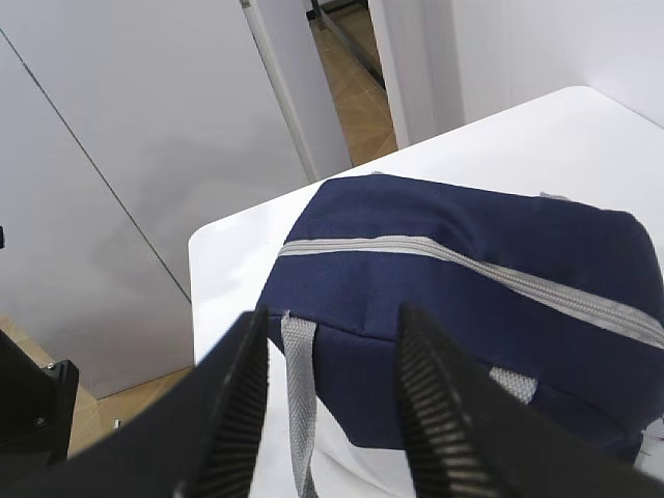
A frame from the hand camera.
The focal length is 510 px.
[request] The spot at pixel x=170, y=60 vs the spot at pixel x=380, y=25: is the first one nearer the camera?
1: Yes
2: No
[reply] 1
[request] Please give distance of the spot at pixel x=170, y=60 from the spot at pixel x=328, y=272.
1: 86.7 cm
2: 57.1 cm
[reply] 1
[request] Report the point-to-point distance between the spot at pixel x=523, y=277 and the spot at pixel x=135, y=97.
1: 187.0 cm
2: 98.2 cm
3: 356.2 cm
4: 51.5 cm
[reply] 2
